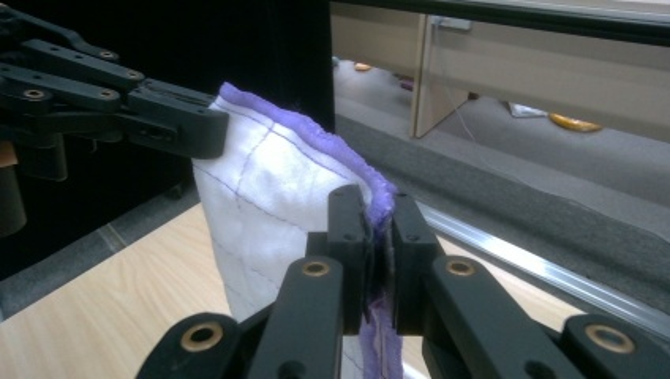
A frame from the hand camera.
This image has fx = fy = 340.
Question: What's the camera depth reading for the point at 656,168 (centimeters)? Leave out the unit.
Answer: 158.1

Question: How long would a straight line from the point at 331,67 to the point at 656,168 be (centimeters)? Leave out the unit.
Answer: 156.9

Question: When you look at this photo, can you tell me which of the two, the point at 356,239 or the point at 331,67, is positioned farther away from the camera that took it?
Answer: point at 331,67

Question: I'm checking: the point at 240,220 further than 38 centimeters from the camera? Return a boolean.
Answer: false

